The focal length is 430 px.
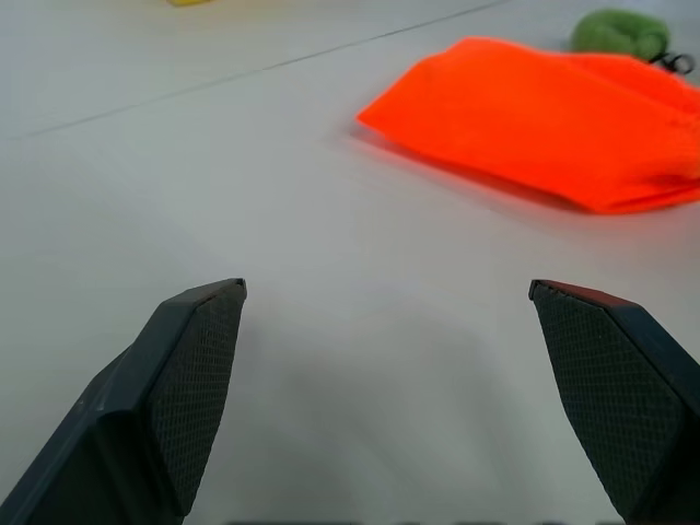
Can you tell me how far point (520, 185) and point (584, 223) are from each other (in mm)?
36

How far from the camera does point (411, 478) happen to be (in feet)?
0.358

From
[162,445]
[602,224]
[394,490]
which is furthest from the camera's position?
[602,224]

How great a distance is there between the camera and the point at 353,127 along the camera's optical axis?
0.779 feet

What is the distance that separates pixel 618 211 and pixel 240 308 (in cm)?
18.4

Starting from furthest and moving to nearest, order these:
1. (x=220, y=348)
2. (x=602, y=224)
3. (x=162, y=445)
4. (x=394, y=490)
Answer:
(x=602, y=224), (x=394, y=490), (x=220, y=348), (x=162, y=445)

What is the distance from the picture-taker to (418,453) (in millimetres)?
113

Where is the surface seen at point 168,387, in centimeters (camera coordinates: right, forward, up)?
(-2.7, 6.3, -1.8)

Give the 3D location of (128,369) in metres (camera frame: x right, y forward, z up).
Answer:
(-0.032, 0.063, -0.015)

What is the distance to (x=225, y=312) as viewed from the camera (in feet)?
0.294

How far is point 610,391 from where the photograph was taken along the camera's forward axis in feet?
0.235

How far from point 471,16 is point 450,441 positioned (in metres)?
0.381

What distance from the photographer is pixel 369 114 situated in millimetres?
232

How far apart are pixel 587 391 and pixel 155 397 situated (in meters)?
0.072

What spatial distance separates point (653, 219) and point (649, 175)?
26 mm

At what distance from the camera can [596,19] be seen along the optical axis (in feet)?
1.089

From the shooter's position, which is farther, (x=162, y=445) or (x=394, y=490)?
(x=394, y=490)

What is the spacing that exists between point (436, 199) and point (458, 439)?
4.55 inches

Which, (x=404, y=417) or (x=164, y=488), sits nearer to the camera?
(x=164, y=488)

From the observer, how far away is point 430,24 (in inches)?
14.08

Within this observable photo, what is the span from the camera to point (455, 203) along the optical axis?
7.80 inches

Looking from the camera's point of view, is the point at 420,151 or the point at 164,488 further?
the point at 420,151

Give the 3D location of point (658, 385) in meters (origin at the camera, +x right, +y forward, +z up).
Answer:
(0.044, 0.061, -0.017)
